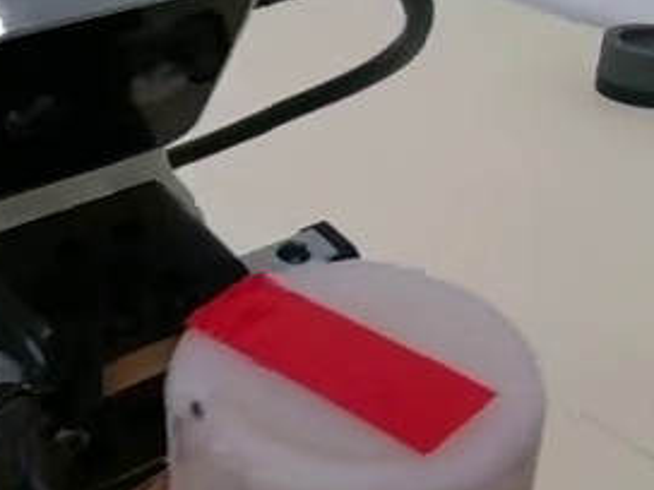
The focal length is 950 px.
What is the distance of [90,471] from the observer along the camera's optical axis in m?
0.147

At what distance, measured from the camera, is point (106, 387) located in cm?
15.2

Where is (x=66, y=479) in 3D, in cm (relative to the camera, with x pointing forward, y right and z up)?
(14.6, -4.2, -3.8)

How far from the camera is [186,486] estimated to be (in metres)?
0.109

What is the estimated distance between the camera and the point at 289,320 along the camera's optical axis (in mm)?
118

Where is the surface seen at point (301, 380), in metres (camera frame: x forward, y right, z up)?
(0.110, -0.003, -0.016)

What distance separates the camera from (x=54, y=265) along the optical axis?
162 millimetres

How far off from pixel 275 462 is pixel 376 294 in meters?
0.032

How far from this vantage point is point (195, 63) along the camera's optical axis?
147mm

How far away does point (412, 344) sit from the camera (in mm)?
117

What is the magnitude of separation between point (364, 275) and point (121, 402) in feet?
0.168

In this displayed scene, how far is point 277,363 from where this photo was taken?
112mm

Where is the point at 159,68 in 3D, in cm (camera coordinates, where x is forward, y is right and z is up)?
(14.2, -2.5, 2.6)

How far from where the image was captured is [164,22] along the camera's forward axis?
0.132 metres

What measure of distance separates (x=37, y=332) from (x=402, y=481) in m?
0.075
